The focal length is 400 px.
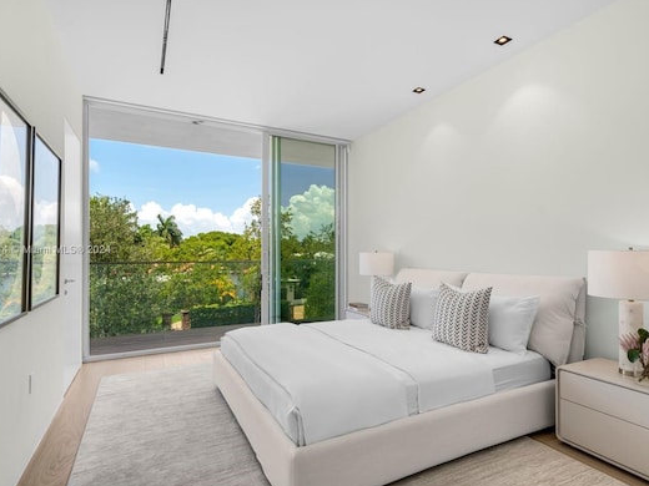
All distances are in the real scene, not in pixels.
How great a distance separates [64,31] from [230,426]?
3.10 m

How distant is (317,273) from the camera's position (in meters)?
5.46

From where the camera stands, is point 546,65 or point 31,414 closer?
point 31,414

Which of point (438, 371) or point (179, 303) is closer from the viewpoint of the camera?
point (438, 371)

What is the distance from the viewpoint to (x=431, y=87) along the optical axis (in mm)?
3827

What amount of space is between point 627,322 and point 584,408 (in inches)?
21.8

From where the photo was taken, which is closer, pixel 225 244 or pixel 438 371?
pixel 438 371

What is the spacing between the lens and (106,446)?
8.35 ft

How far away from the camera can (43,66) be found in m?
2.68

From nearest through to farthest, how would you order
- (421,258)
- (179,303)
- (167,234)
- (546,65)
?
1. (546,65)
2. (421,258)
3. (179,303)
4. (167,234)

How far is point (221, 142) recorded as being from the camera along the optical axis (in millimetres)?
6081

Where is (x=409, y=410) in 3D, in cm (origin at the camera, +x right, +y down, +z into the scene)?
(46, 90, 209)

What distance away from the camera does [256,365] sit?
2502 mm

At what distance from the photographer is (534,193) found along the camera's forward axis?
302 centimetres

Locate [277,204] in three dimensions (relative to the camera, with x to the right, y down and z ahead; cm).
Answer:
(-59, -48, 516)

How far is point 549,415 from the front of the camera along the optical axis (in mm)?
2502

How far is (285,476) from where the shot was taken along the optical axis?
1795 mm

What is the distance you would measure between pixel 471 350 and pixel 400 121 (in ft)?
9.74

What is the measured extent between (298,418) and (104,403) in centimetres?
225

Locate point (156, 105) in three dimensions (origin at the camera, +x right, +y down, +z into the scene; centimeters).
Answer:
(-181, -150, 449)

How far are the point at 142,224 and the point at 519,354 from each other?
640cm

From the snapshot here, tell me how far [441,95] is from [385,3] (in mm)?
1609

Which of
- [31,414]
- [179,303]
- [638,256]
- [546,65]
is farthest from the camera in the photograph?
[179,303]
